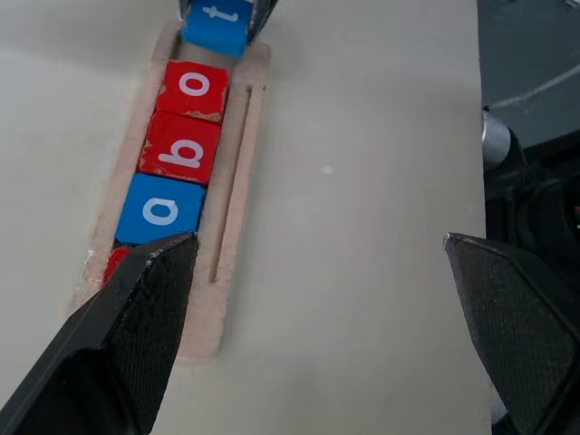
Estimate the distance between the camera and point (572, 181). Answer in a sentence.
From where the picture was taken, point (572, 181) is about 29.2 cm away.
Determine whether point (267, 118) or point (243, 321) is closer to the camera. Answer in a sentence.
Between point (267, 118) and point (243, 321), the one that comes first in depth is point (243, 321).
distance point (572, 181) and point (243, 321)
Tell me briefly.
From point (572, 181) to point (243, 321) it is 29.9 cm.
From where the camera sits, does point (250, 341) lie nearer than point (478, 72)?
Yes.
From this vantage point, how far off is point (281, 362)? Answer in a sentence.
Seen from the camera, point (281, 362) lies at a depth of 15.2 cm.
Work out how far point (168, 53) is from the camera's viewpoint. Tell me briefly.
The depth at point (168, 53) is 18.4 cm.
